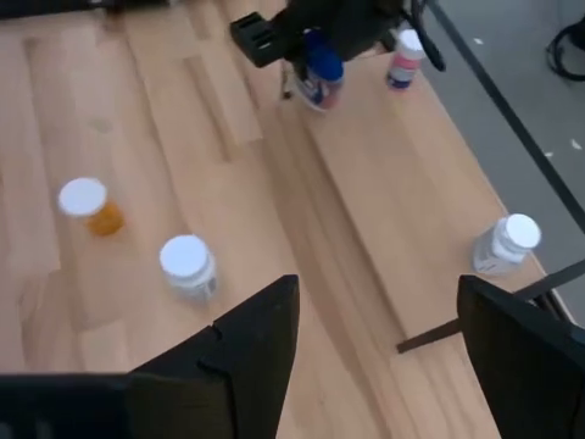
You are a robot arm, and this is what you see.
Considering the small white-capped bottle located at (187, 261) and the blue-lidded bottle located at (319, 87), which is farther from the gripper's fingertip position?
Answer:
The blue-lidded bottle.
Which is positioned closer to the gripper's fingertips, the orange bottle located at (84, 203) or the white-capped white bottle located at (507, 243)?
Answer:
The white-capped white bottle.
